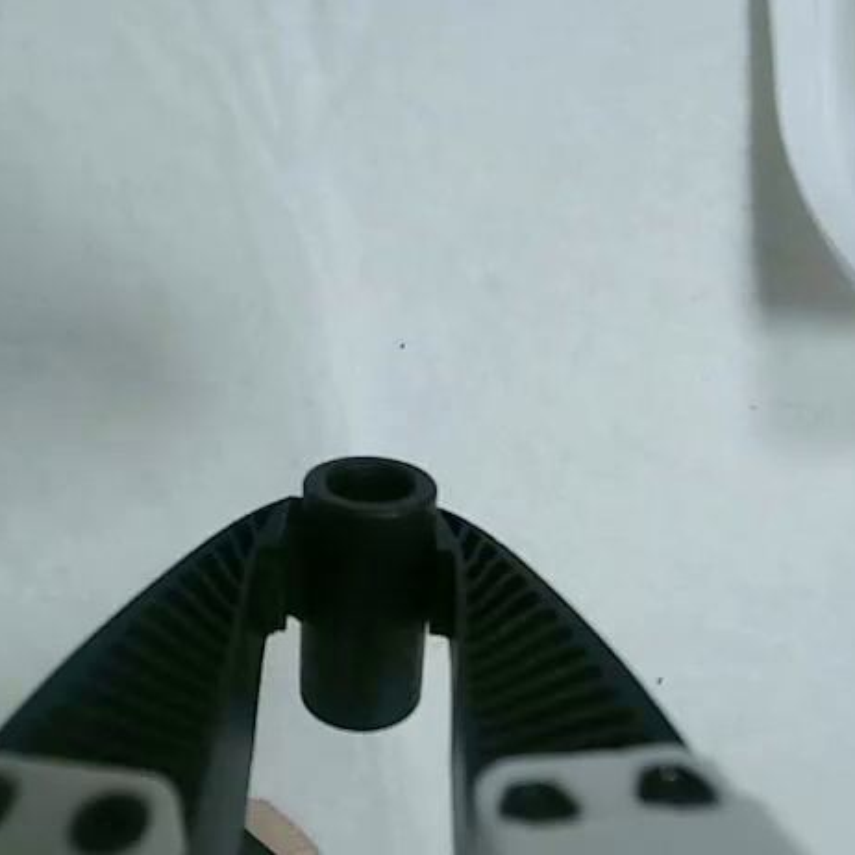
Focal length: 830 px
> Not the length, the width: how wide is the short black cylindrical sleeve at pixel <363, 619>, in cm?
2 centimetres
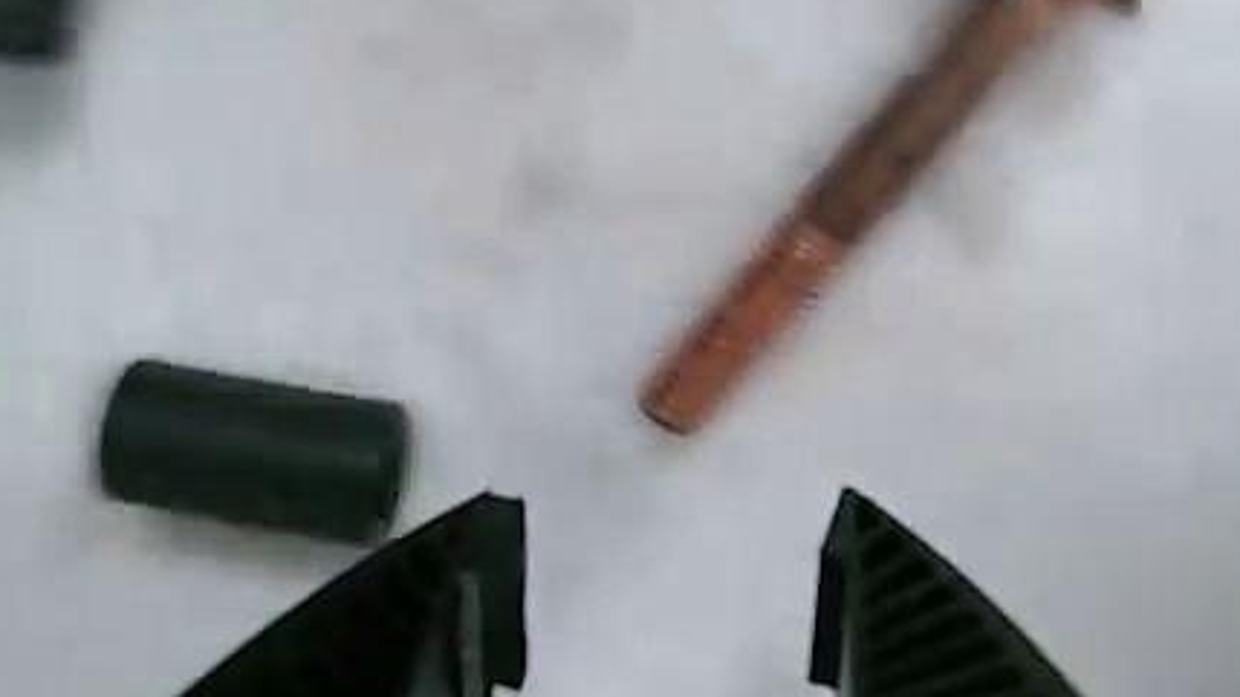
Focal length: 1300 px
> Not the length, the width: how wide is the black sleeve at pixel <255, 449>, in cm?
2 centimetres
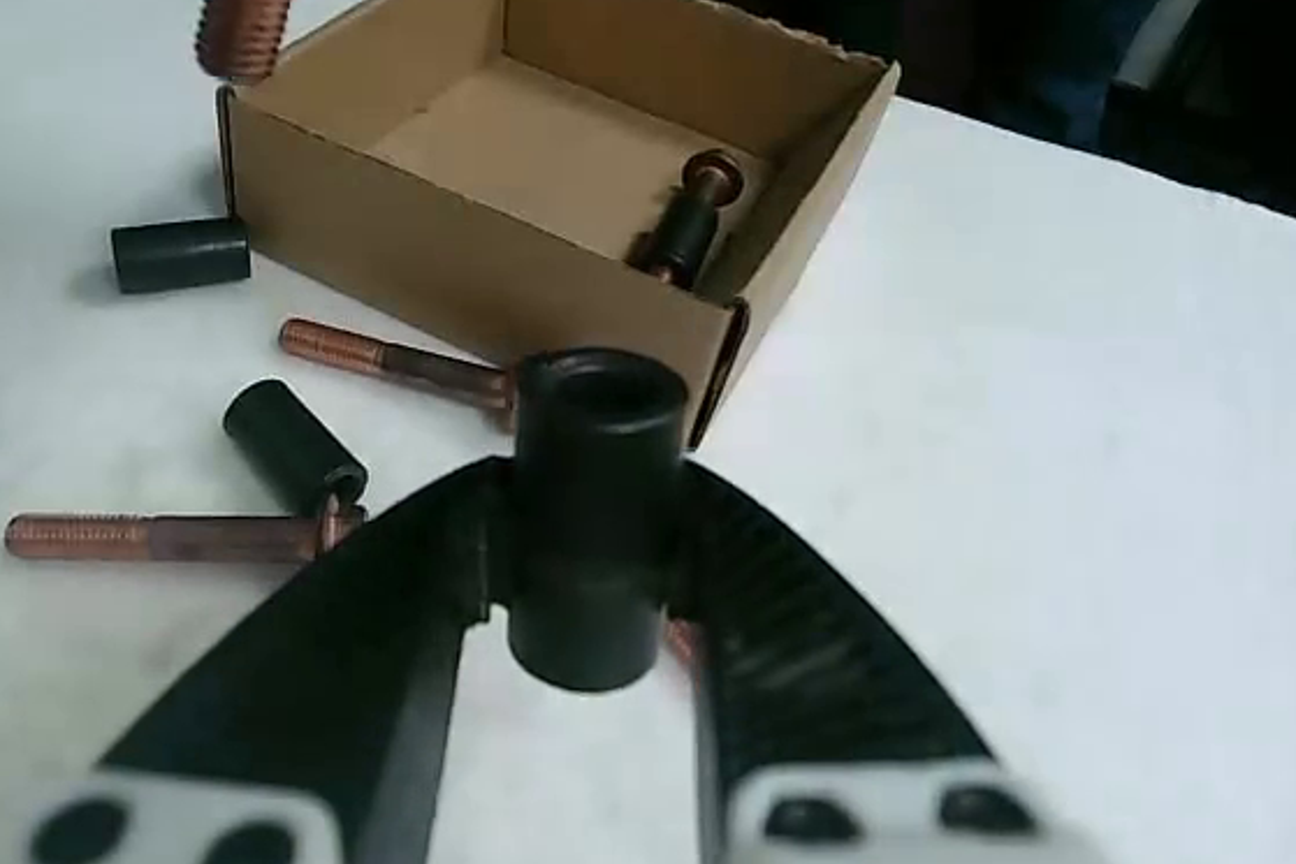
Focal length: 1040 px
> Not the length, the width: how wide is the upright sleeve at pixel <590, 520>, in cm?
2 centimetres
